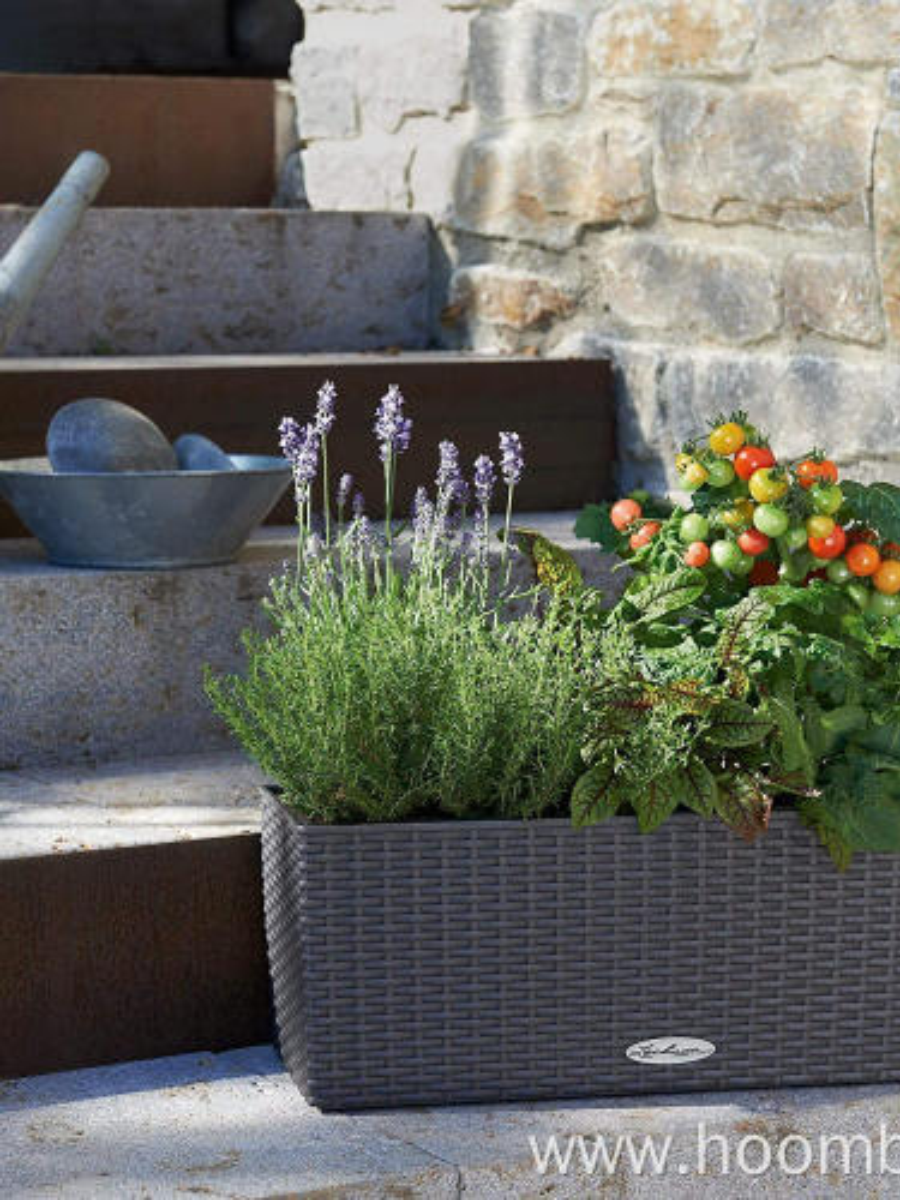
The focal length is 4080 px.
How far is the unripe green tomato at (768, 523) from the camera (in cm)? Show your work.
Endpoints: (752, 522), (789, 522)
Actual size ≈ 3.6 cm
Size in the image = 789 - 752 = 37 px
Distance = focal length · actual size / size in the image = 4080 · 3.6 / 37 = 397.0 cm
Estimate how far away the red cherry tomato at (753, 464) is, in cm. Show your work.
Endpoints: (734, 471), (771, 451)
Actual size ≈ 4.3 cm
Size in the image = √((771 - 734)² + (471 - 451)²) = 42 px
Distance = focal length · actual size / size in the image = 4080 · 4.3 / 42 = 417.7 cm
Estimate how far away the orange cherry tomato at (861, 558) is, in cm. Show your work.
Endpoints: (845, 559), (881, 559)
Actual size ≈ 3.7 cm
Size in the image = 881 - 845 = 36 px
Distance = focal length · actual size / size in the image = 4080 · 3.7 / 36 = 419.3 cm
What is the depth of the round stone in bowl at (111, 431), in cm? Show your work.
Endpoints: (45, 444), (171, 444)
Actual size ≈ 14.6 cm
Size in the image = 171 - 45 = 126 px
Distance = focal length · actual size / size in the image = 4080 · 14.6 / 126 = 472.8 cm
